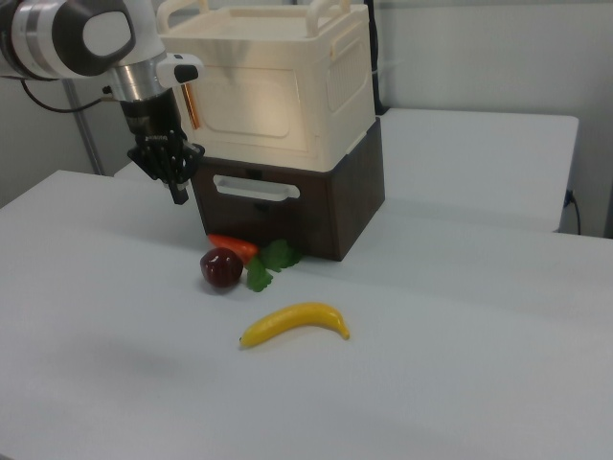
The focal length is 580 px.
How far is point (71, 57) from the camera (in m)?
0.668
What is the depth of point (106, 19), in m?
0.684
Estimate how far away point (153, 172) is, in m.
0.888
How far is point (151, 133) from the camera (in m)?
0.816
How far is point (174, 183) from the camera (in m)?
0.882
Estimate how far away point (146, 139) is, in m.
0.857
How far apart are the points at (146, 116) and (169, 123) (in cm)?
3.3
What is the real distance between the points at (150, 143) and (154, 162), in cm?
2.9
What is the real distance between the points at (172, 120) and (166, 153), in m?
0.051
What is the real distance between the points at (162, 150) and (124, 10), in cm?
20.3
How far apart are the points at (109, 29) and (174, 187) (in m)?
0.266
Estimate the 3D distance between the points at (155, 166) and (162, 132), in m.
0.071
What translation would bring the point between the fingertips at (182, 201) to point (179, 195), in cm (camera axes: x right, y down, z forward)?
-0.1, -0.9, -1.8
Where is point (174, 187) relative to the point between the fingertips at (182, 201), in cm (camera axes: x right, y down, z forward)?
-0.6, -2.1, -2.7
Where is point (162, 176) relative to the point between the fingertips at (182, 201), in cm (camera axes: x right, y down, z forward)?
-2.4, -3.6, -3.1
